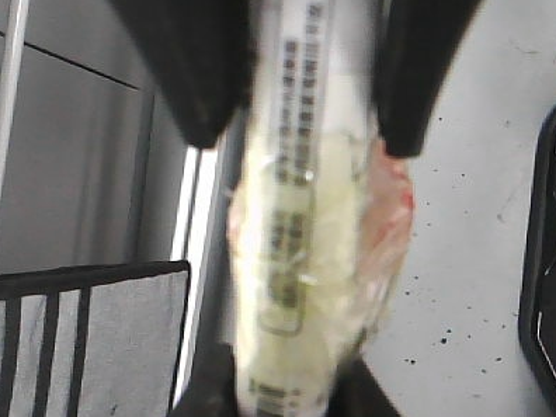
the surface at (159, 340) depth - 0.612m
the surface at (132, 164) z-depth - 1.049m
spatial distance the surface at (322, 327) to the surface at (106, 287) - 0.440m
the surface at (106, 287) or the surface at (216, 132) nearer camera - the surface at (216, 132)
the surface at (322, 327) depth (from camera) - 0.091m
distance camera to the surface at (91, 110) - 0.898m
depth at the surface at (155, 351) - 0.606m
